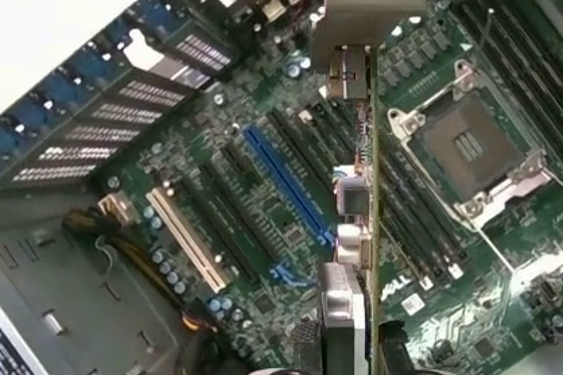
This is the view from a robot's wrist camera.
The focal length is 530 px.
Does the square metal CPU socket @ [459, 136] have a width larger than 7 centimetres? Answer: No.
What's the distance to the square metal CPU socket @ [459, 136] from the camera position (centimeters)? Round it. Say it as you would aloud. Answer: Thirty-six centimetres.
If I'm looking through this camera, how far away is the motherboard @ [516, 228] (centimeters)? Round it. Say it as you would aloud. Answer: Thirty-six centimetres.
